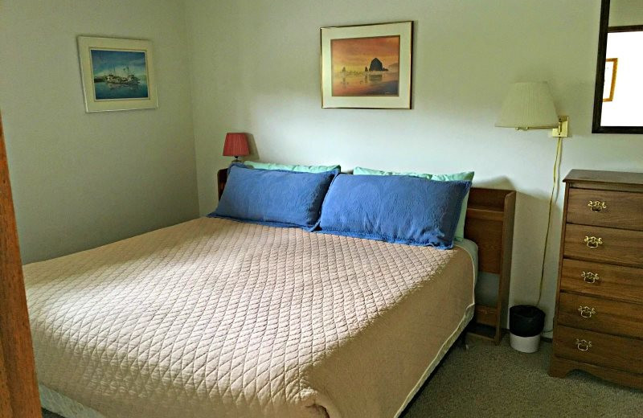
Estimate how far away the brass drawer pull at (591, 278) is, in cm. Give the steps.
Opposite edges: (580, 275), (599, 279)
Real size ≈ 9.7 cm
Apparent size = sqrt((599 - 580)^2 + (279 - 275)^2) = 19 px
Focal length ≈ 550 px
Distance from the camera = focal length * real size / apparent size = 550 * 9.7 / 19 = 280.8 cm
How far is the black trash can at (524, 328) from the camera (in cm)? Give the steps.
Opposite edges: (526, 304), (526, 353)
Real size ≈ 27.3 cm
Apparent size = 353 - 304 = 49 px
Distance from the camera = focal length * real size / apparent size = 550 * 27.3 / 49 = 306.4 cm
